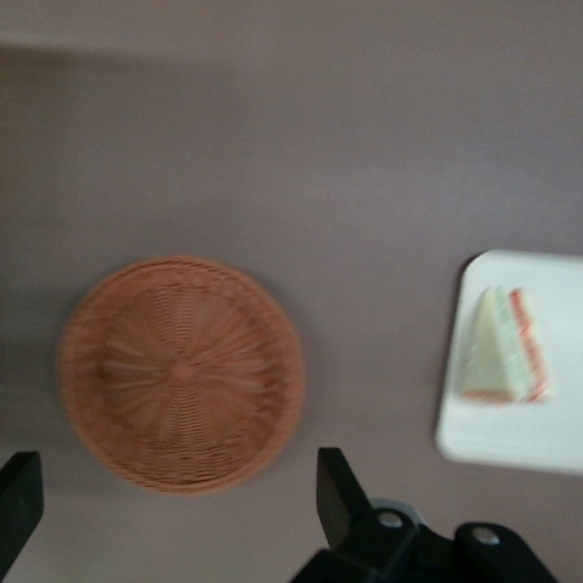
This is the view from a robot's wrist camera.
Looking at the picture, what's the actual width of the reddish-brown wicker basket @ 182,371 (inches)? I'd put it at 11.5 inches.
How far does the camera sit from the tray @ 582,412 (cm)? Approximately 58.7 centimeters.
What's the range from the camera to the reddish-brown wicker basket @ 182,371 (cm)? It's roughly 60.0 centimeters from the lens.
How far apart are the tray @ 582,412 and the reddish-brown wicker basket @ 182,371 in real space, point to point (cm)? My estimate is 50.5 centimeters.
